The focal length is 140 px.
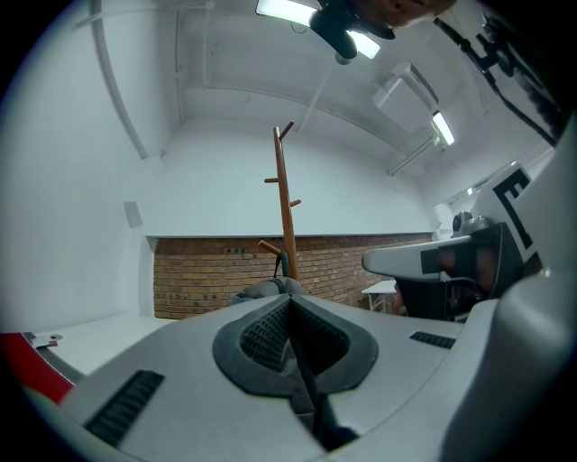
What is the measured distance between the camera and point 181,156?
117.3 cm

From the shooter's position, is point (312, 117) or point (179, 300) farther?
point (312, 117)

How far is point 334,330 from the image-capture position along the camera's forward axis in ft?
0.20

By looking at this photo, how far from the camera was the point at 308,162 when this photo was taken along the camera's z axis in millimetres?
1720

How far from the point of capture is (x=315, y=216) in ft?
4.89

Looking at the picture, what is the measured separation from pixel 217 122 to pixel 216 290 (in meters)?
2.07

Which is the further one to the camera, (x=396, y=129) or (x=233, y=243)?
(x=396, y=129)

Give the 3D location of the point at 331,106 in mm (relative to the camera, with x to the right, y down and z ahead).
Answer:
(642, -1844, 1595)

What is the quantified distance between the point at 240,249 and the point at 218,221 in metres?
0.33

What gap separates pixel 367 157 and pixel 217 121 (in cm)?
273.3

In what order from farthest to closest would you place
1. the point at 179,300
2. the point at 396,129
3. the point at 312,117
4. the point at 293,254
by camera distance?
the point at 396,129 → the point at 312,117 → the point at 179,300 → the point at 293,254

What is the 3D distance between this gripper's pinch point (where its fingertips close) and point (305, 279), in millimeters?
1327

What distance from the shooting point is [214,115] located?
1424 millimetres

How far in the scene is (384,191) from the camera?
7.169ft

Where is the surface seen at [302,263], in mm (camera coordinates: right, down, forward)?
(143, 356, 1393)

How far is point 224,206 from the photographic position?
1204 mm

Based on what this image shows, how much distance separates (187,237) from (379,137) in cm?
320.4

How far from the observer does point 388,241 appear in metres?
1.98

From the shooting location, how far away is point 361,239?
5.829 feet

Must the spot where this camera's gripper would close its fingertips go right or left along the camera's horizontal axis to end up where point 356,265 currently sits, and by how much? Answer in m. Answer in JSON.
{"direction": "right", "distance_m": 0.859}

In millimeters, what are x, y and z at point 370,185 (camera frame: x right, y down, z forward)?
(1409, -748, 2071)

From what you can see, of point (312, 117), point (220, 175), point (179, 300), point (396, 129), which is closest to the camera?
point (179, 300)

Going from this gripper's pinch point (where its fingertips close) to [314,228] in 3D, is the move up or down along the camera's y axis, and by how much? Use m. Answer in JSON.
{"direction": "up", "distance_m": 0.057}

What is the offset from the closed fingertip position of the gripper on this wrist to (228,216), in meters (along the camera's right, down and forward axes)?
(-0.560, -0.172, 1.079)

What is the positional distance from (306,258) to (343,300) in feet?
2.22

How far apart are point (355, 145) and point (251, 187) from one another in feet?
7.11

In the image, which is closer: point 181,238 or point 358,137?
point 181,238
